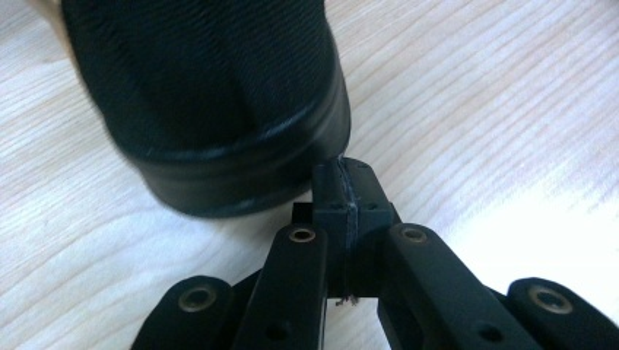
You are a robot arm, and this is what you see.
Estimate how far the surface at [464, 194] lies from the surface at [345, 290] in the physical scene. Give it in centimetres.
7.7 centimetres
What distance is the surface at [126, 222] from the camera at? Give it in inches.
5.5 inches
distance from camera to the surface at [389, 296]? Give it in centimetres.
7.6 centimetres
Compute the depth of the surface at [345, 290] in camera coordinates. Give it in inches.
3.2 inches
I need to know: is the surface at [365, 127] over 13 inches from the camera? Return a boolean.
false
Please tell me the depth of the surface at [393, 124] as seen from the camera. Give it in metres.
0.143 metres
